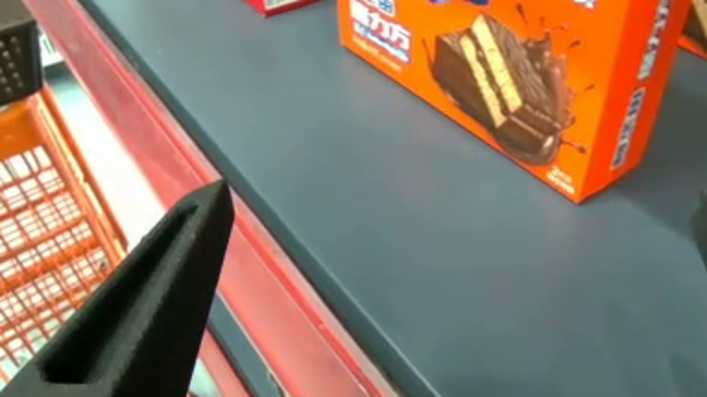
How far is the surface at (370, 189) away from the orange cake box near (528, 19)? 9.0 cm
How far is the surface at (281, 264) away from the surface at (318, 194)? 3.5 cm
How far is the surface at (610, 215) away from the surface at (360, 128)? 11.6 cm
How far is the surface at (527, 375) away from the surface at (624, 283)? 5.2 cm
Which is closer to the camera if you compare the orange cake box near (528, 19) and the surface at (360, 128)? the orange cake box near (528, 19)
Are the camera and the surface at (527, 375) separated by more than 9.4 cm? yes
